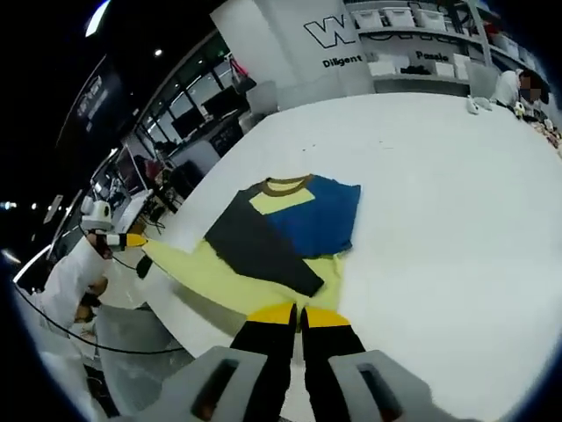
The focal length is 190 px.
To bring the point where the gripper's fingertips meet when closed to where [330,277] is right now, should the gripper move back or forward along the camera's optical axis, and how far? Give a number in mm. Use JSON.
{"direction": "forward", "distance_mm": 77}

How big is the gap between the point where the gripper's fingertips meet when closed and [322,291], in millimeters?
79

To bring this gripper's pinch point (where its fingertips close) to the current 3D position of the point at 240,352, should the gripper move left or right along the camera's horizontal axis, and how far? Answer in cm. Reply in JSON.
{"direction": "left", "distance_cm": 3.1}

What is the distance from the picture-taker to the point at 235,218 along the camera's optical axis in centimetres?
36.3

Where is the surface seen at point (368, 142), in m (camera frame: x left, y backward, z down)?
(-0.154, -0.325, -0.153)

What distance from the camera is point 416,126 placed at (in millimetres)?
286

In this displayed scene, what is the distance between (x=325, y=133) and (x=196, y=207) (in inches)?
17.67

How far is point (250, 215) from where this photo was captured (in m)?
0.344

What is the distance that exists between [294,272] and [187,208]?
527 mm

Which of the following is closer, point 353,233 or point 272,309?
point 272,309

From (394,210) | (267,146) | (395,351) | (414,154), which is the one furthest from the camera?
(267,146)

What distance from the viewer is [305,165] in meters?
0.375

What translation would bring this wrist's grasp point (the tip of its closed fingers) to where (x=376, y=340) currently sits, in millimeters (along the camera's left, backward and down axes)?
(-73, -12, 64)

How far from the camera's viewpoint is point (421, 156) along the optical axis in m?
0.239

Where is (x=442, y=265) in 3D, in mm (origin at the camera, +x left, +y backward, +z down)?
(-162, -145, 50)

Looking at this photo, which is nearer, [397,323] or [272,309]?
[272,309]

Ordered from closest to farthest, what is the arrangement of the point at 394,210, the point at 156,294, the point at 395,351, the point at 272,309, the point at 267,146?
the point at 272,309
the point at 395,351
the point at 394,210
the point at 156,294
the point at 267,146

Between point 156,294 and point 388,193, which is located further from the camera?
point 156,294

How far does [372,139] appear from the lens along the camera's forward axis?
1.068 feet

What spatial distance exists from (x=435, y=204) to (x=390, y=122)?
24.9cm

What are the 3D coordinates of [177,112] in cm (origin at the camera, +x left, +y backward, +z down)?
(262.0, -316.7, -246.0)

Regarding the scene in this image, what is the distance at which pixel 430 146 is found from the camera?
241mm

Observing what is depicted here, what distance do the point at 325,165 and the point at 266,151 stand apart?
0.247 meters

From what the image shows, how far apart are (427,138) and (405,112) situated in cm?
13.1

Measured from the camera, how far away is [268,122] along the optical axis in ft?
2.444

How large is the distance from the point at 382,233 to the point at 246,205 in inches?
10.49

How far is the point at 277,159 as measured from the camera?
1.482 ft
